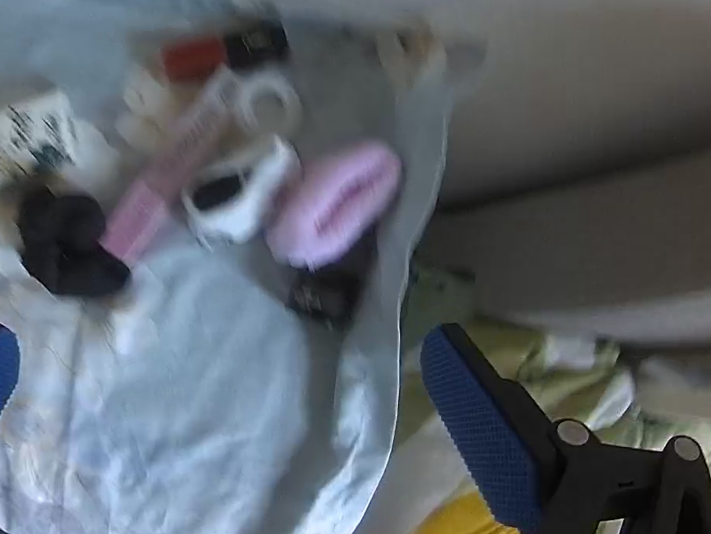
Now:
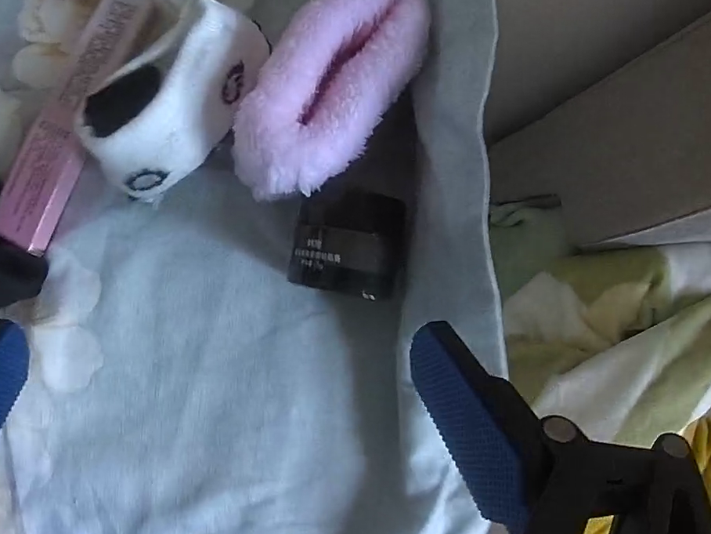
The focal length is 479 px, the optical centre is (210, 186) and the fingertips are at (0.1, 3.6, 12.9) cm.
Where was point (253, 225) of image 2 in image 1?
[269, 271]
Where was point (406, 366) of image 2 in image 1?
[343, 369]
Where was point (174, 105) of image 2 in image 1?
[249, 205]
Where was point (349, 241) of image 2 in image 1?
[324, 293]
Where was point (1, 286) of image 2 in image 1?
[99, 282]
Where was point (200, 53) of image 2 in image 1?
[269, 177]
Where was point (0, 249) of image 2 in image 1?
[104, 259]
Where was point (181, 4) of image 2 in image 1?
[256, 133]
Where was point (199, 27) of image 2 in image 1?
[271, 161]
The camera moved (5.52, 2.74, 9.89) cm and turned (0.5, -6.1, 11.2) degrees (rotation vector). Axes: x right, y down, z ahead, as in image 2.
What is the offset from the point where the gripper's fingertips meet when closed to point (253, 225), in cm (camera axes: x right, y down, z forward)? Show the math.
Same point in image 1: (269, 271)
Lens distortion: small
Without the rotation = (269, 271) rotated by (-0.5, 6.1, -11.2) degrees = (338, 259)
Parallax in x = 338 − 253 = 85 px
Pixels from centre = 338 − 210 = 128 px
Depth = (focal length × move right − pixels from centre × move ahead) ÷ parallax = (479 × 5.52 − 128 × 9.89) ÷ 85 = (2644.08 − 1265.92) ÷ 85 = 1378.16 ÷ 85 = 16.2 cm
Right of the camera = (x − centre x) × depth ÷ focal length = (253 − 210) × 16.2 ÷ 479 = 1.5 cm
Down from the camera = (y − centre y) × depth ÷ focal length = (225 − 186) × 16.2 ÷ 479 = 1.3 cm
Offset = (right, down, depth) − fingertips = (1.5, 1.3, 16.2) − (0.1, 3.6, 12.9) = (1.4, -2.3, 3.3) cm
Would closing now pinch that exact spot? no
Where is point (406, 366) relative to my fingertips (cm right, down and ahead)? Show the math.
Same point in image 1: (343, 369)
Lens distortion: significant, but it mostly cancels in the depth
Without the rotation = (343, 369) rotated by (-0.5, 6.1, -11.2) degrees = (436, 346)
Parallax in x = 436 − 406 = 30 px
Pixels from centre = 436 − 210 = 226 px
Depth = (focal length × move right − pixels from centre × move ahead) ÷ parallax = (479 × 5.52 − 226 × 9.89) ÷ 30 = (2644.08 − 2235.14) ÷ 30 = 408.94 ÷ 30 = 13.6 cm
Right of the camera ≈ 6.2 cm
Down from the camera ≈ 5.7 cm
Offset = (right, down, depth) − fingertips = (6.2, 5.7, 13.6) − (0.1, 3.6, 12.9) = (6.1, 2.1, 0.7) cm
Would closing now pinch that exact spot? no
